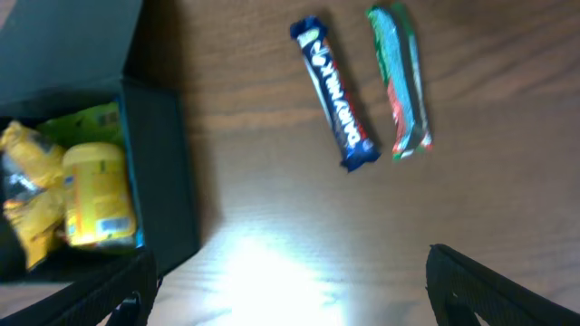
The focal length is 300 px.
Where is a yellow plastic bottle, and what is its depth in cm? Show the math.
Pixel: (101, 222)
Endpoints: (96, 143), (102, 243)
Span in the image = sqrt((102 - 96)^2 + (243 - 143)^2) = 100 px
Physical span ≈ 9.3 cm
Distance from the camera = focal length * physical span / span in the image = 300 * 9.3 / 100 = 27.9 cm
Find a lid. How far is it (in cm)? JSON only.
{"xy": [65, 36], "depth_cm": 29.0}
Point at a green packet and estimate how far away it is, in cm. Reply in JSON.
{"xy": [395, 37], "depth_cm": 24.1}
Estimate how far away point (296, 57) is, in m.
0.291
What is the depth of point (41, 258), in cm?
30.0
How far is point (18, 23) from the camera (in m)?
0.330
